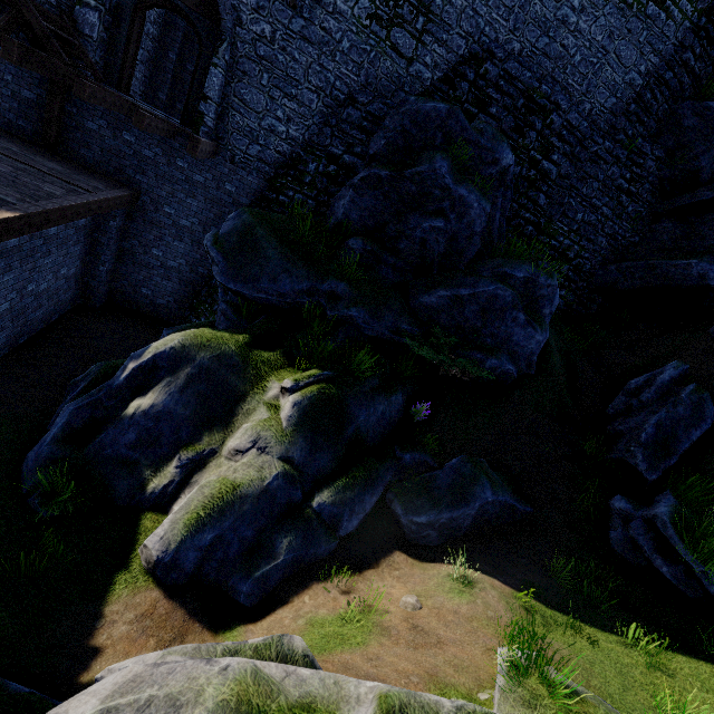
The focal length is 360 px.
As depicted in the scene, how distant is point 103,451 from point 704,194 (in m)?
20.6

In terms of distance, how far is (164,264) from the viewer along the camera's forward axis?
1243cm

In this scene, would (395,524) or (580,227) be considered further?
(580,227)

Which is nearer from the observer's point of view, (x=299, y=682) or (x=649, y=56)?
(x=299, y=682)

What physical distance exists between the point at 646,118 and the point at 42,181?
1904 centimetres

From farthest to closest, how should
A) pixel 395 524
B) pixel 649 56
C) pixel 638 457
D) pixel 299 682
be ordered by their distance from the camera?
pixel 649 56
pixel 638 457
pixel 395 524
pixel 299 682

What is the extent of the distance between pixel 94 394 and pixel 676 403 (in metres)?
14.0

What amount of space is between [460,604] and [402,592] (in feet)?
3.36

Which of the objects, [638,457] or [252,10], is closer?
[638,457]

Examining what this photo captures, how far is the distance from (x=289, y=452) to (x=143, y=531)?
2.65m

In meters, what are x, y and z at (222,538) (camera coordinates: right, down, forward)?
(-2.18, 2.95, 5.80)

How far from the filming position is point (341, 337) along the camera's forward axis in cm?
866

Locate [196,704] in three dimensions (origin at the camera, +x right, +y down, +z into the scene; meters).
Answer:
(-1.02, 2.21, 2.27)

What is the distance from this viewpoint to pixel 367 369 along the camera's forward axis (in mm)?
8109

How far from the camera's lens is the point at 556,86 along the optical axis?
40.4ft

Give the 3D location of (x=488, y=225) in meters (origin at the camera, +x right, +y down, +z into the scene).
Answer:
(4.36, -4.36, 11.88)

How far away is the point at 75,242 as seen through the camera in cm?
994

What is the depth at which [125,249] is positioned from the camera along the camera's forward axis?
12.0m

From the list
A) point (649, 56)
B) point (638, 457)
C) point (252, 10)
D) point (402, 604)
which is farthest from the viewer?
point (649, 56)

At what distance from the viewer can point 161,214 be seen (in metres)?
11.7

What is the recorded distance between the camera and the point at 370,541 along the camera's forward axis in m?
7.39

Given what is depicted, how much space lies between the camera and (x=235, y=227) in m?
8.90

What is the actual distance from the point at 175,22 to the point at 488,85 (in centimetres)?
1215
